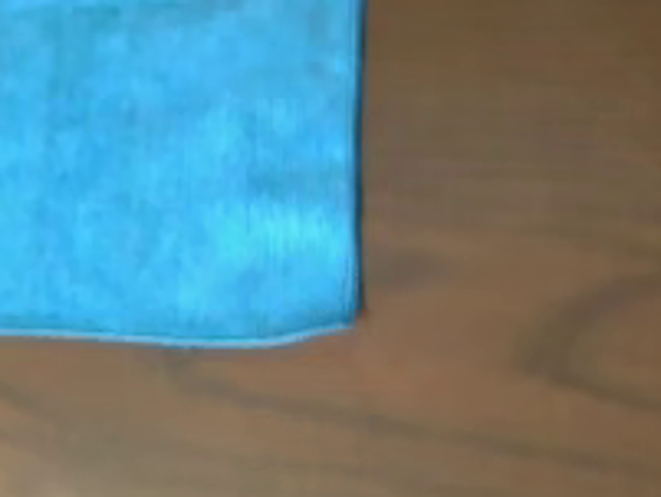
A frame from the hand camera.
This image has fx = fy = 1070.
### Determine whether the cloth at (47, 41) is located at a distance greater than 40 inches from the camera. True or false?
false

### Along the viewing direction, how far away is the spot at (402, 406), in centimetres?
about 40.4 centimetres

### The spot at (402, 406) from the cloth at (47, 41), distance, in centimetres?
about 21.5 centimetres

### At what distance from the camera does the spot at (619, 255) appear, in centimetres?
about 40.7 centimetres

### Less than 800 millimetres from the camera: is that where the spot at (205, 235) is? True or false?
true

